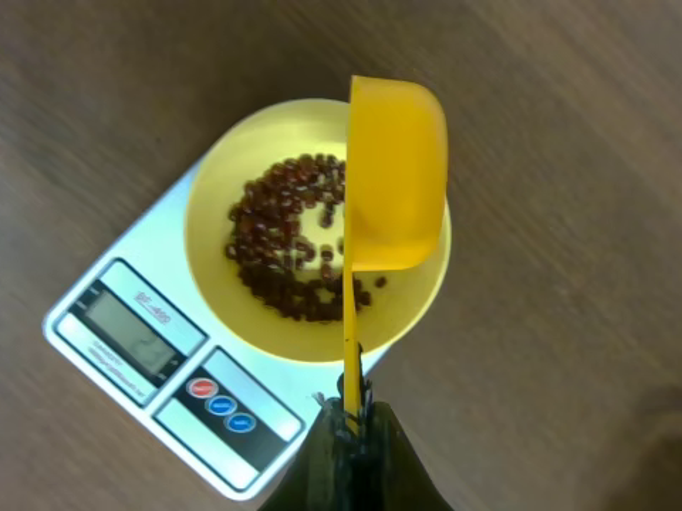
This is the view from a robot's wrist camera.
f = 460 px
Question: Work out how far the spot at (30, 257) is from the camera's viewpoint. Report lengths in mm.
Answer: 277 mm

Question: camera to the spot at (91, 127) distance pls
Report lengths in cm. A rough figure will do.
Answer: 29 cm

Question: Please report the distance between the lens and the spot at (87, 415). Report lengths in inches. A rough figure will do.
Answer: 11 in

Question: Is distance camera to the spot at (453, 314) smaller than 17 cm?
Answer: No

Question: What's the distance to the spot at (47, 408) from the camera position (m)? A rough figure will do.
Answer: 0.27 m

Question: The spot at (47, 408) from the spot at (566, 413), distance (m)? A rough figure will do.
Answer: 0.32 m

